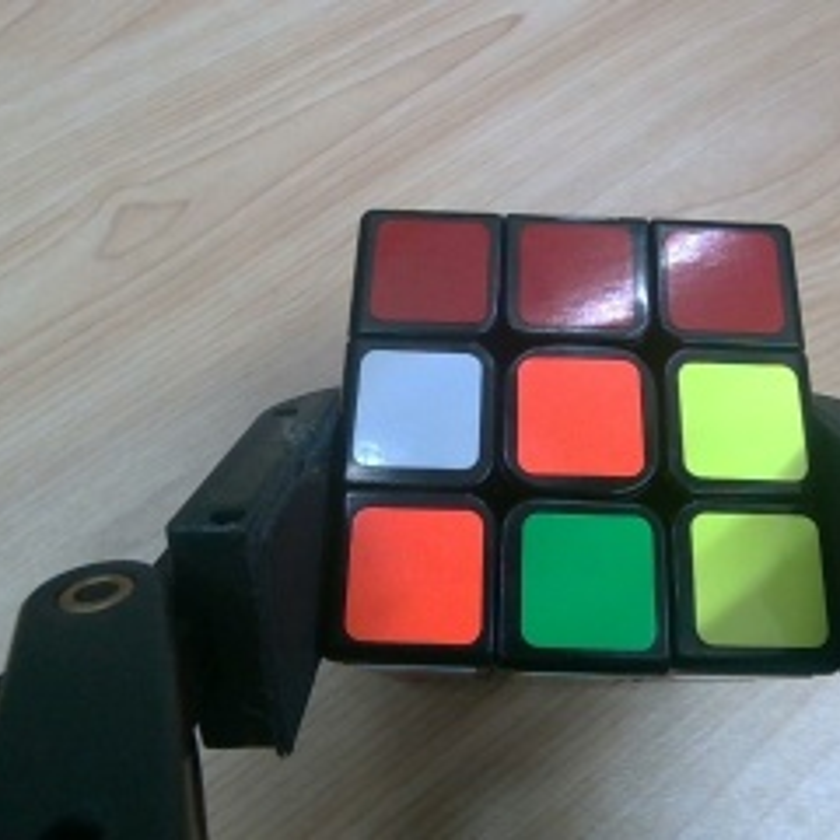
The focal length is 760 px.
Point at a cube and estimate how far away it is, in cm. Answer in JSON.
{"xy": [579, 421], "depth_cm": 9.4}
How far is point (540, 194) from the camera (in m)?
0.168
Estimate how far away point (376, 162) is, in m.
0.169
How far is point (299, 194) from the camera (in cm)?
16.5
